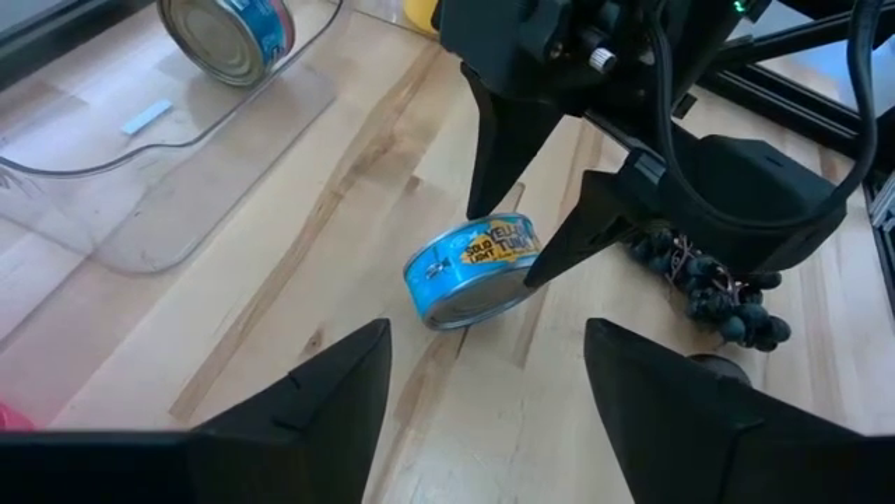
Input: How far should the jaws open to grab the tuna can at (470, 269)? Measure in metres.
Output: 0.076 m
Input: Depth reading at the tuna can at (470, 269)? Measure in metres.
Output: 0.235 m
